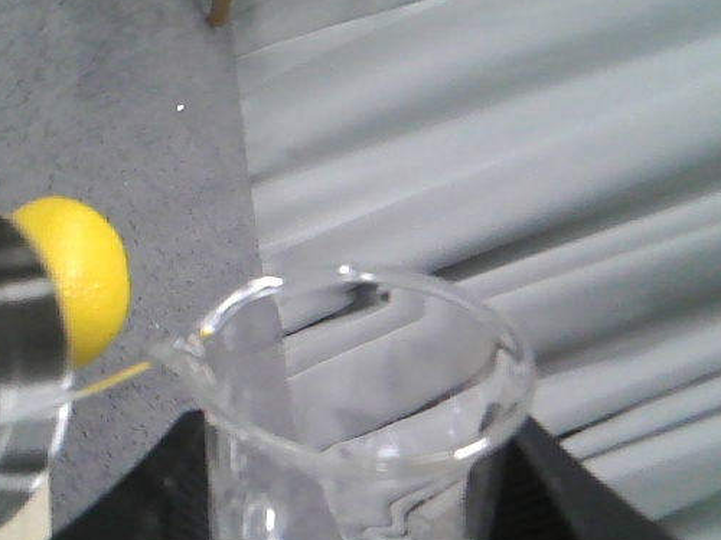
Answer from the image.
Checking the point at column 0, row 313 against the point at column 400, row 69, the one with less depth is the point at column 0, row 313.
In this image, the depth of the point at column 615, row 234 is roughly 60 cm.
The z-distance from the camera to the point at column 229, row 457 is 7 cm.
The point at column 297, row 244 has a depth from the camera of 73 cm.
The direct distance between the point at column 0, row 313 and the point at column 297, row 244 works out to 62 cm.
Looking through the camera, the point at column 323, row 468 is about 7 cm away.
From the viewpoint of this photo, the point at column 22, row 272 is 11 cm away.
